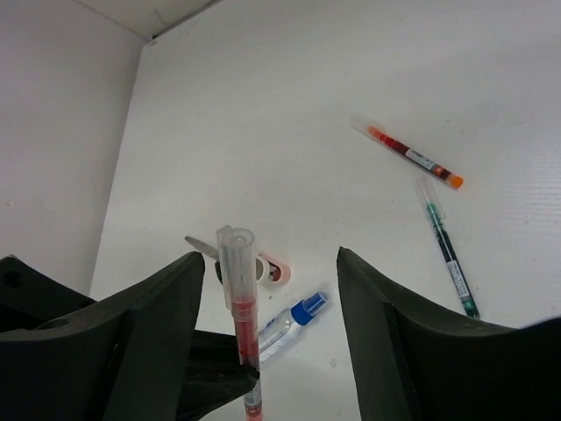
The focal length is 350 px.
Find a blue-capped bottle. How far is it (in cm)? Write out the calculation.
Position in the image: (287, 326)
Opposite edges: (280, 312), (299, 335)
Apparent size = √((299 - 280)² + (335 - 312)²) = 30 px
Physical size ≈ 3.1 cm
Distance from the camera = focal length × physical size / apparent size = 350 × 3.1 / 30 = 36.2 cm
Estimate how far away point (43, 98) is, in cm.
71.0
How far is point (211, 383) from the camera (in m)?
0.151
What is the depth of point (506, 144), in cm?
28.4
